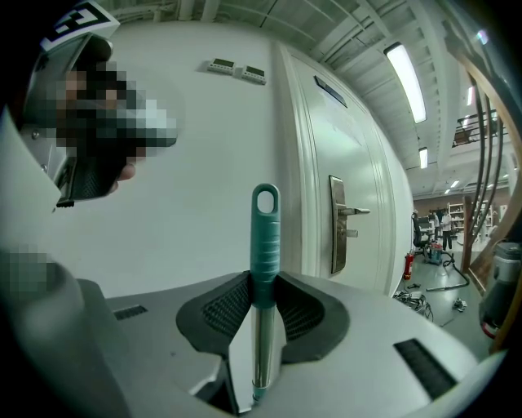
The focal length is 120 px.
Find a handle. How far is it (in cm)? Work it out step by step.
Pixel: (265, 229)
Opposite edges: (250, 246), (279, 246)
Size in pixels = 279 - 250 = 29 px
Real size ≈ 2.4 cm
Distance = focal length · real size / size in pixels = 120 · 2.4 / 29 = 9.9 cm
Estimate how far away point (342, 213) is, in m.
0.367
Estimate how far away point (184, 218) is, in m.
0.202
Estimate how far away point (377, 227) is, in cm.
57.1
